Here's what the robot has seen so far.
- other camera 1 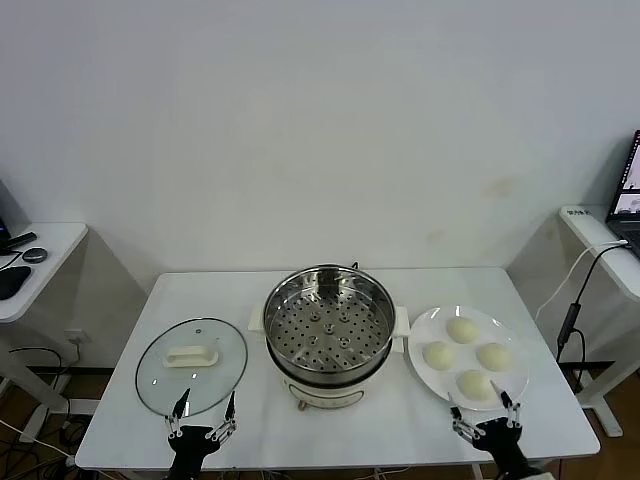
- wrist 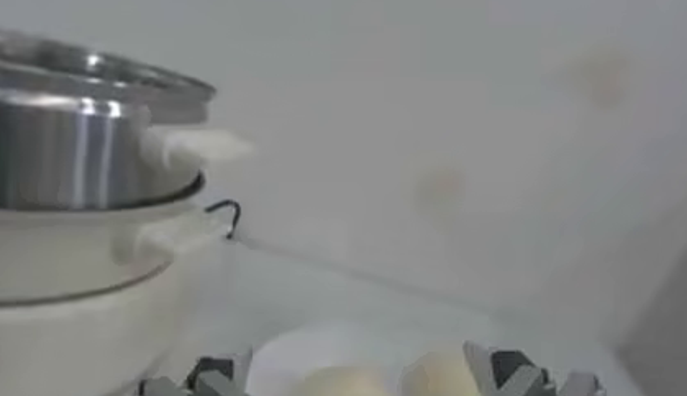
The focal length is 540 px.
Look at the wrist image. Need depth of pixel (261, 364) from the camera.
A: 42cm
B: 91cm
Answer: A
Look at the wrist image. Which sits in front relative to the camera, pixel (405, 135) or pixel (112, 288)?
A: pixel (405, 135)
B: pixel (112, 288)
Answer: B
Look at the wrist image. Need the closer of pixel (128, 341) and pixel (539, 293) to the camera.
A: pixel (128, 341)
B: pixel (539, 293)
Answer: A
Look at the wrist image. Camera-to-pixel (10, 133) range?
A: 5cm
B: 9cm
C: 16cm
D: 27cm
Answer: D
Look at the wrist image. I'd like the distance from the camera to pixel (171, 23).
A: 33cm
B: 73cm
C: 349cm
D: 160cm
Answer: B
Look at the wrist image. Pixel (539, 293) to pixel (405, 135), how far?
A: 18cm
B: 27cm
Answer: B
